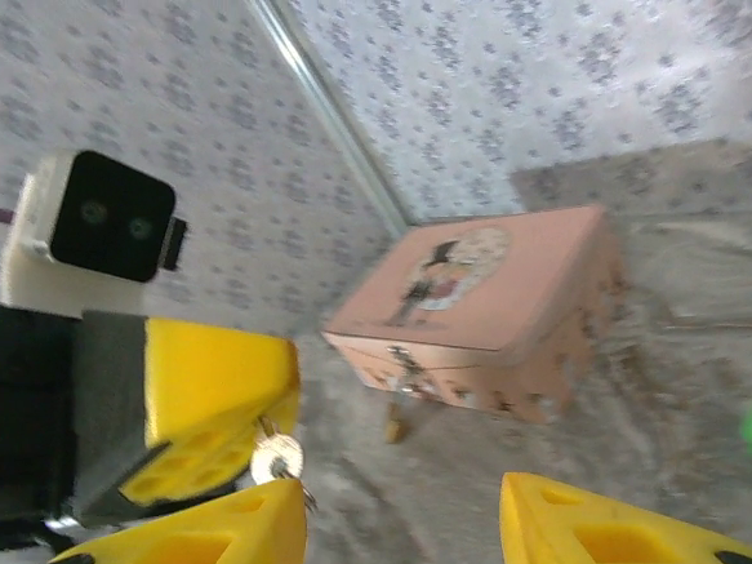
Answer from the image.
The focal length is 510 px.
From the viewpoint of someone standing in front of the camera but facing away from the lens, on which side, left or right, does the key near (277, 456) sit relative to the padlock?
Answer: left
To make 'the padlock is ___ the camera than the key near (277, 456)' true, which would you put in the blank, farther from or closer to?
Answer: farther from
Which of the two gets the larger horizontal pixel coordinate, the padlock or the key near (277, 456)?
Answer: the padlock
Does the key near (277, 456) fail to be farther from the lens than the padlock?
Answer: yes
